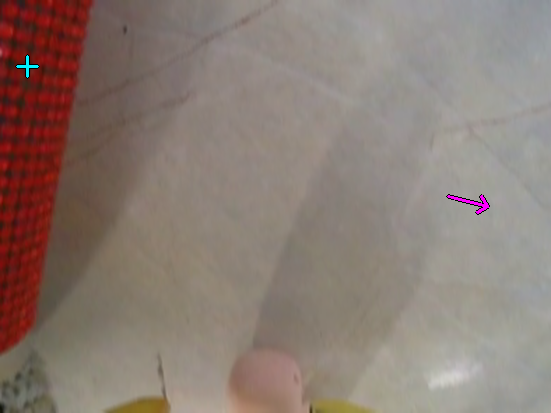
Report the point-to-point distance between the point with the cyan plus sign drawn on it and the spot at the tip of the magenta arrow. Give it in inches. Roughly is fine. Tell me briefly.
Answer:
They're about 3 inches apart.
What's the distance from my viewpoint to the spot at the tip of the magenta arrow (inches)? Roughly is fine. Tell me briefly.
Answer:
About 4 inches from the camera.
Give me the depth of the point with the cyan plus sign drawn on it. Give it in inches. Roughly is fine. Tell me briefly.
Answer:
Roughly 3 inches from the viewpoint.
